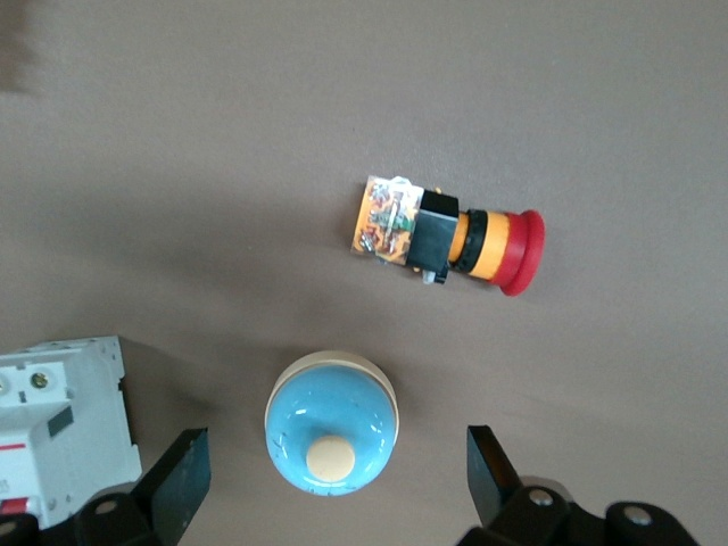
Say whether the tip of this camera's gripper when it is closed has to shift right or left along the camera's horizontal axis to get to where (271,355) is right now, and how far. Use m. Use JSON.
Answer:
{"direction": "left", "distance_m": 0.035}

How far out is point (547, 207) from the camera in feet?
0.683

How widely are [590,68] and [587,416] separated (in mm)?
169

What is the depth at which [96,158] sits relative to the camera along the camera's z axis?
19.7cm

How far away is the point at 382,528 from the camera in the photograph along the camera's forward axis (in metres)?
0.230

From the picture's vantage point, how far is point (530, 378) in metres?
0.220

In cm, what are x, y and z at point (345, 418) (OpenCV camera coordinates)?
(-0.9, 6.0, 18.4)

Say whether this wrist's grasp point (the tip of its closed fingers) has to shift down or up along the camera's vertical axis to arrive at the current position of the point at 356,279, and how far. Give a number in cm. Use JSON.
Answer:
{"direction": "up", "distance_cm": 5.8}

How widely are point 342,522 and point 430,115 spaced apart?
0.208 metres

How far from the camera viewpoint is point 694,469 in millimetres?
231

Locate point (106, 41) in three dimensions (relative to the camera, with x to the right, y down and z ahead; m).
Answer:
(-0.113, -0.102, 0.190)

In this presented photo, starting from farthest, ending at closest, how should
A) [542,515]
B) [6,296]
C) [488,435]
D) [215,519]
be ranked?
[215,519] > [6,296] > [488,435] > [542,515]

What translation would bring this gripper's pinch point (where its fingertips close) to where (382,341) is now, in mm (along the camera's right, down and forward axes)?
(19, -27, 51)

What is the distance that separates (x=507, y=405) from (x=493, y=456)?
0.104 meters

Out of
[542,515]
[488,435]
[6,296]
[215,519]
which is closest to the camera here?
[542,515]

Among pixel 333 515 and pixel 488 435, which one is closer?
pixel 488 435

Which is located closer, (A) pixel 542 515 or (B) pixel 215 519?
(A) pixel 542 515

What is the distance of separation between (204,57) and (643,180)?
0.690 ft

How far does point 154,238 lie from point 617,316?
0.227 m

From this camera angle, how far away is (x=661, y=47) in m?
0.199

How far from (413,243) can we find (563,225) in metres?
0.081

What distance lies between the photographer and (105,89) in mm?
193

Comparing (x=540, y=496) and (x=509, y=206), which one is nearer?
(x=540, y=496)

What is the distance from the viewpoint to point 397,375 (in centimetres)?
21.8

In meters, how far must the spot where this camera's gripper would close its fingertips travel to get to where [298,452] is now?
0.030

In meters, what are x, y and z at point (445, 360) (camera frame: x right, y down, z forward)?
(0.039, 0.042, 0.217)

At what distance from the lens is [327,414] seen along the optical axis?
0.601 ft
